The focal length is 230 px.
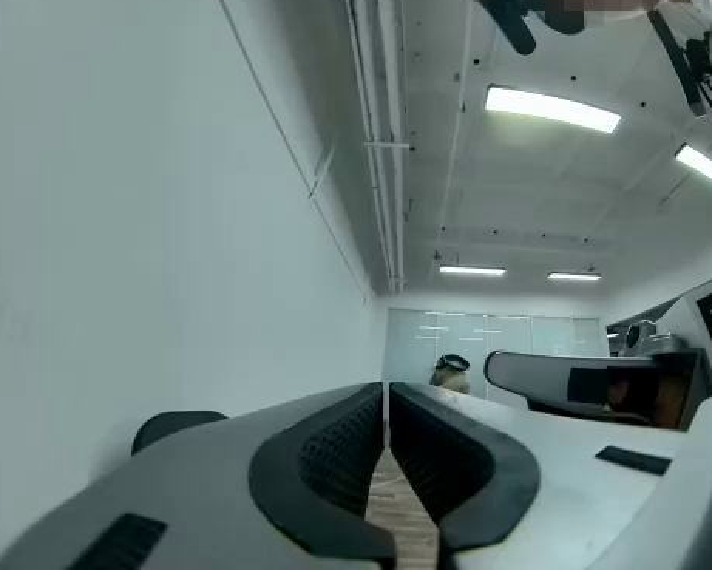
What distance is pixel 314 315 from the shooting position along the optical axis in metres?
1.835

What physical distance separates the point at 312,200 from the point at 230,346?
1.108 m

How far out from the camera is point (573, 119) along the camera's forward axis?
41.00 inches

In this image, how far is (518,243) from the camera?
3.710 metres

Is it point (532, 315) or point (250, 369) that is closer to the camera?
point (250, 369)

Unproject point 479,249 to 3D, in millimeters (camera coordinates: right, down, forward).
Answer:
(2390, -682, 4103)

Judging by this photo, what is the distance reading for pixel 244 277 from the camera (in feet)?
3.382

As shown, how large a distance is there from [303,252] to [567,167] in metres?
3.435

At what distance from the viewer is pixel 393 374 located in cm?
427.5

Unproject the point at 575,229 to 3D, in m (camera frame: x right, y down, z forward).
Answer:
(3.895, -0.967, 3.053)

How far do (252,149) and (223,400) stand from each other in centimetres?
111.5

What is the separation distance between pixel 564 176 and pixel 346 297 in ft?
11.065

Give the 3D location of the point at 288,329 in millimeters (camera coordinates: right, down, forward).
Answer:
(-430, 283, 1454)

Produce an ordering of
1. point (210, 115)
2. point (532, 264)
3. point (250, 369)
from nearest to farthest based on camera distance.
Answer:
point (210, 115) → point (250, 369) → point (532, 264)

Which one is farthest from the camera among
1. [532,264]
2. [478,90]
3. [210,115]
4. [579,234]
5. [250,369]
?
[532,264]

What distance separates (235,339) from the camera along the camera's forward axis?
994 mm

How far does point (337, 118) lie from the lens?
1.760m

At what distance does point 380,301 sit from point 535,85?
4.164m

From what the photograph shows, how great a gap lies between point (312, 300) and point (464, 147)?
8.112ft

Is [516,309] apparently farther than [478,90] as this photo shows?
Yes

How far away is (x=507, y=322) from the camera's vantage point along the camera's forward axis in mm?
4108

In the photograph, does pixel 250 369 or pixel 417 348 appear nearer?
pixel 250 369

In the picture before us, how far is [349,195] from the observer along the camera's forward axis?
2367mm
